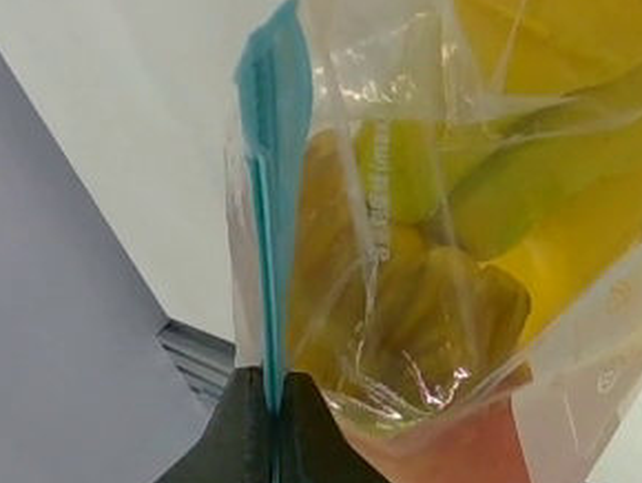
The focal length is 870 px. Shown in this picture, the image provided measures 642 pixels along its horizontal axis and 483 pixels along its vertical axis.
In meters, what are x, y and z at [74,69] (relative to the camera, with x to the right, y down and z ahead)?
(-0.157, -0.109, 0.549)

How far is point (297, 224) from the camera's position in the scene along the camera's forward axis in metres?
0.15

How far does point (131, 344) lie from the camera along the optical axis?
0.80m

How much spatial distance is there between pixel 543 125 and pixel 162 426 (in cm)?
72.2

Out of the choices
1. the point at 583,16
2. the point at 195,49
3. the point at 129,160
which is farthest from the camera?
the point at 129,160

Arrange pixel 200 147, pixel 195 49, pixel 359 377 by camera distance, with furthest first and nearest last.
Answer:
pixel 200 147 > pixel 195 49 > pixel 359 377

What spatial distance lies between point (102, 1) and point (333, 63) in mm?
352

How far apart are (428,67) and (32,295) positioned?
619 millimetres

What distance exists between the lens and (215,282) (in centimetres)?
62.9

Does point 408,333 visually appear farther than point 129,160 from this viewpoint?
No

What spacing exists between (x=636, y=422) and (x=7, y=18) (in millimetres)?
451

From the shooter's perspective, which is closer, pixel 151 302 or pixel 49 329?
pixel 49 329

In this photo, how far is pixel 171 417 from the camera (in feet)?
2.77

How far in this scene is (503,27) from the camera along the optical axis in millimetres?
173

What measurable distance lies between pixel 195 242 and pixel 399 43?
0.46m

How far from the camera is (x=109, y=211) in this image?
0.68 metres

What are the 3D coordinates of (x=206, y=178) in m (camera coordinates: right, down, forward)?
(-0.070, -0.038, 0.528)

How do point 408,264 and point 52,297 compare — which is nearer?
point 408,264

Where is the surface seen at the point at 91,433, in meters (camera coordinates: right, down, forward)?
(-0.211, 0.176, 0.783)

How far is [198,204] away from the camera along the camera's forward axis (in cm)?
56.0

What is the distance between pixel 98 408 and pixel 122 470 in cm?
7.5

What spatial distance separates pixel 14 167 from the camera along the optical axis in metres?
0.69

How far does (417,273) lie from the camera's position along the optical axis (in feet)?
0.51
